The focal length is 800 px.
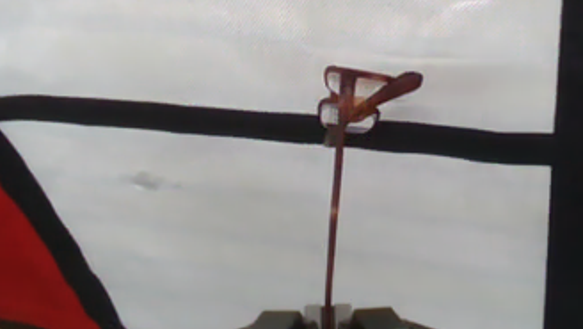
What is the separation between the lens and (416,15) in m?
0.307

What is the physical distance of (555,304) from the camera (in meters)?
0.433

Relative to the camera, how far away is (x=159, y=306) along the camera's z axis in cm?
57.1

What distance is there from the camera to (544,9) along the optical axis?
0.288m

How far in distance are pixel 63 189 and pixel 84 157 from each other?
0.141 ft

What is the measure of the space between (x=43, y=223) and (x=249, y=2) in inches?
10.28

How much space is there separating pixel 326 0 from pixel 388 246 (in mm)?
167

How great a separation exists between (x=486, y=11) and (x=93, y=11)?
0.572ft

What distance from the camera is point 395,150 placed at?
14.73 inches

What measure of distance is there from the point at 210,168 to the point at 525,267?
6.76 inches

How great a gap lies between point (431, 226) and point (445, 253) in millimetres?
23

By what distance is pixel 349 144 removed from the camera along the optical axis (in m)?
0.380

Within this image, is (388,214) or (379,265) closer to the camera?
(388,214)

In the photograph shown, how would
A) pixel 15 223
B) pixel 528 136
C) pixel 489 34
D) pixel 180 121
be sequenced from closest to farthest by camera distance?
pixel 489 34 → pixel 528 136 → pixel 180 121 → pixel 15 223

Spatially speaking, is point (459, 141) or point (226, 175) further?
point (226, 175)

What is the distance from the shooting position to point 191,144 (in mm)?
416

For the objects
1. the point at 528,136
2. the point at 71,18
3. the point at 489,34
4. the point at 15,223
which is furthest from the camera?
the point at 15,223

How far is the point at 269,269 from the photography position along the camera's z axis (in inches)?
19.34

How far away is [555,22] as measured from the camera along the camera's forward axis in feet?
0.955

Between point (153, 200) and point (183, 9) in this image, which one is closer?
point (183, 9)

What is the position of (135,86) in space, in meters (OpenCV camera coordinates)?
(-0.075, -0.038, 0.392)

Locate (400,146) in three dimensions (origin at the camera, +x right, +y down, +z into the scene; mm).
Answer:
(51, -8, 371)

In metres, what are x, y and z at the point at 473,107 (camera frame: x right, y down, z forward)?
(0.078, -0.024, 0.338)
